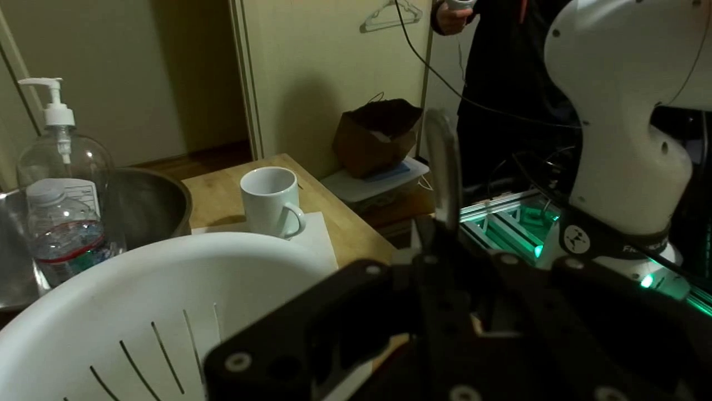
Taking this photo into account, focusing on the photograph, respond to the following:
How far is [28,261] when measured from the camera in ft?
1.58

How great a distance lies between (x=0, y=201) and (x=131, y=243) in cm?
14.5

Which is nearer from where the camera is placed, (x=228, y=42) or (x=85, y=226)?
(x=85, y=226)

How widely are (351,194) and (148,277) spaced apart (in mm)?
1909

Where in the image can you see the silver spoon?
(443, 162)

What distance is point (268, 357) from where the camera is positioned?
0.285 ft

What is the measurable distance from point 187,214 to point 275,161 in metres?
0.41

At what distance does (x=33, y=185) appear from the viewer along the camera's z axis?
0.46 metres

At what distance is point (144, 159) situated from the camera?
8.791 ft

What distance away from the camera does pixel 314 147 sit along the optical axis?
2.28m

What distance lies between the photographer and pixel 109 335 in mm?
350

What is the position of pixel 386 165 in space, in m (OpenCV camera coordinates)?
(0.163, -0.207, 2.356)

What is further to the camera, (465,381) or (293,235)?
(293,235)

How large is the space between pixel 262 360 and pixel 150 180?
0.51 metres

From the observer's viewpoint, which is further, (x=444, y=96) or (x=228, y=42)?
(x=228, y=42)

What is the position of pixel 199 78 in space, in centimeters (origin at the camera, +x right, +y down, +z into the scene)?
(-100.8, -78.0, 259.3)

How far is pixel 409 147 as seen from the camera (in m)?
2.32

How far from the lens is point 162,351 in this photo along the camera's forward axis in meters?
0.39
